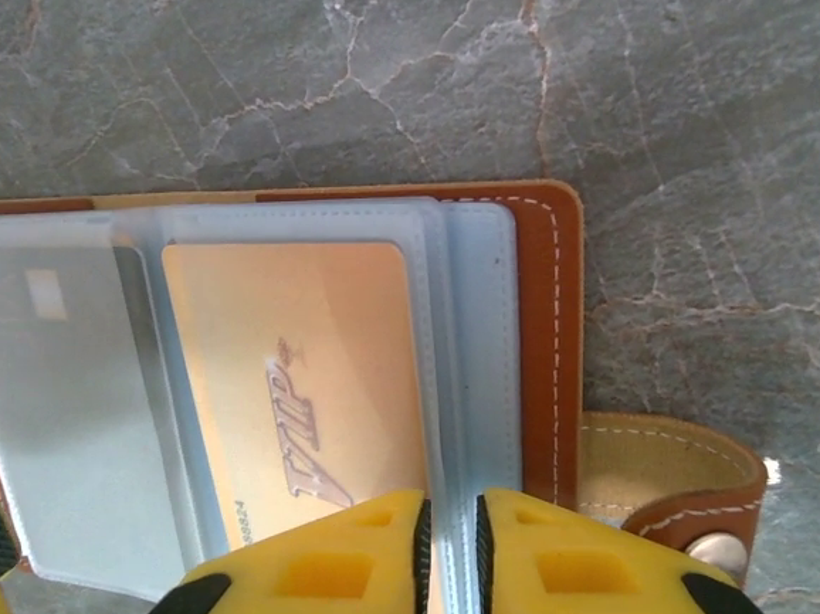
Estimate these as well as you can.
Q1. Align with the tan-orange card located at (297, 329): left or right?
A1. left

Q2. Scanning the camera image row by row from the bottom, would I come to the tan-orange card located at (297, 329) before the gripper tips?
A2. No.

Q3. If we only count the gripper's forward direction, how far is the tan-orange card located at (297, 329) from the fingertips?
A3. Approximately 0.6 in.

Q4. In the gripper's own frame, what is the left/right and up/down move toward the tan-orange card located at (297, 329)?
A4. Left by 1.1 in and up by 1.0 in.

